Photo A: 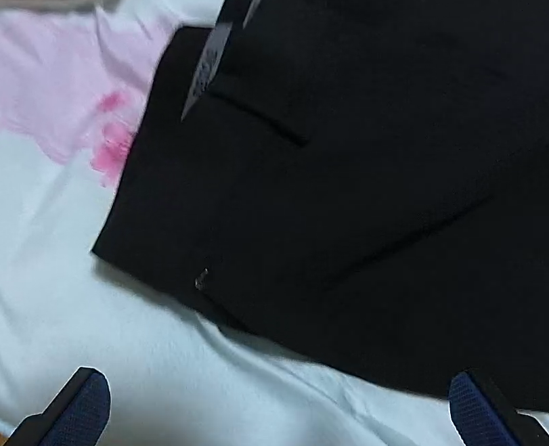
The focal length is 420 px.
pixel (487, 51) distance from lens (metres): 0.233
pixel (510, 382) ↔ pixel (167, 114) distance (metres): 0.201
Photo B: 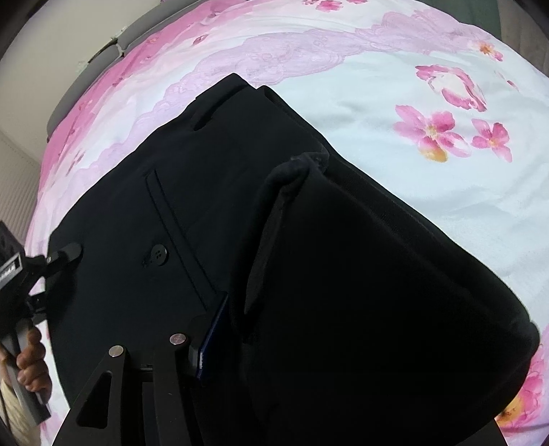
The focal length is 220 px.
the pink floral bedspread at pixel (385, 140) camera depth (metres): 0.117
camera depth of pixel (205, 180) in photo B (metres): 0.122
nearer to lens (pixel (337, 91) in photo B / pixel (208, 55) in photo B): pixel (337, 91) in photo B
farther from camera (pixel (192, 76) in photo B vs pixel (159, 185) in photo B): pixel (192, 76) in photo B
